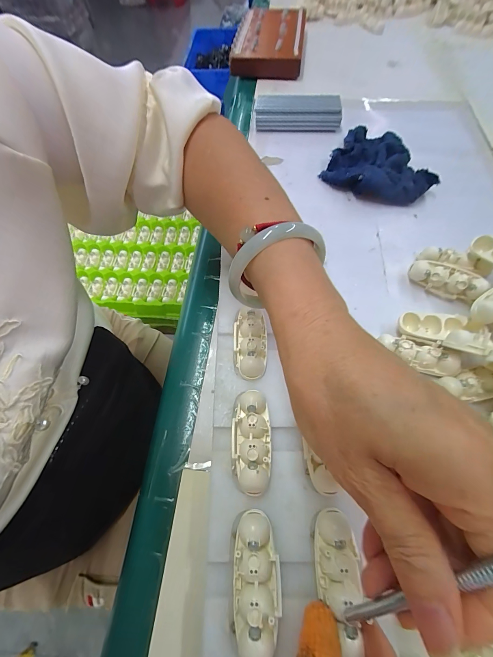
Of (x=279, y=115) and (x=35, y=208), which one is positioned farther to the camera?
(x=279, y=115)

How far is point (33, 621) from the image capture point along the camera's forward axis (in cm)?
79.7

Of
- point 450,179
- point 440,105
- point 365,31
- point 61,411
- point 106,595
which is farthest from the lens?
point 365,31

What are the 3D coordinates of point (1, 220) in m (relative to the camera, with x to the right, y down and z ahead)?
(-0.146, -0.064, 0.174)

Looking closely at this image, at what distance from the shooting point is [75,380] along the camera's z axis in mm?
274

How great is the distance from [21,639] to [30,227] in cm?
116.4

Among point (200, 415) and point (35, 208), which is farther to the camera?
point (200, 415)

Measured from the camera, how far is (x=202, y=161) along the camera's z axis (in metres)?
0.19

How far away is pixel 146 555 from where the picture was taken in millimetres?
184

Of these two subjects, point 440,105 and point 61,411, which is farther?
point 440,105

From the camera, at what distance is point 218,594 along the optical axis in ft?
0.52

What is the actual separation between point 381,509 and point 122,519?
318 millimetres

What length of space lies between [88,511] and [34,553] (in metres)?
0.05

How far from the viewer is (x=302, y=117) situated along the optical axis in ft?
1.30

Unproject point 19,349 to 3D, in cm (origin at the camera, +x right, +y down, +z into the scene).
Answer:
(-15.6, 1.4, 20.0)

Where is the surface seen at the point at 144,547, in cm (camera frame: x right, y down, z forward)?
(-6.5, 14.1, 18.7)

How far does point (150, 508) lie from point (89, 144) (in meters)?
0.24

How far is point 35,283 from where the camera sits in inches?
7.94

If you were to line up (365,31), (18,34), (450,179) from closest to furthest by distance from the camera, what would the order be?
1. (18,34)
2. (450,179)
3. (365,31)

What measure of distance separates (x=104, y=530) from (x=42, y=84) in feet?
1.27

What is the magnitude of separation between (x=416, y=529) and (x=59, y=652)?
1.15 metres

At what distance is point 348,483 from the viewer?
110 mm

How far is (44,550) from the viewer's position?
0.29m
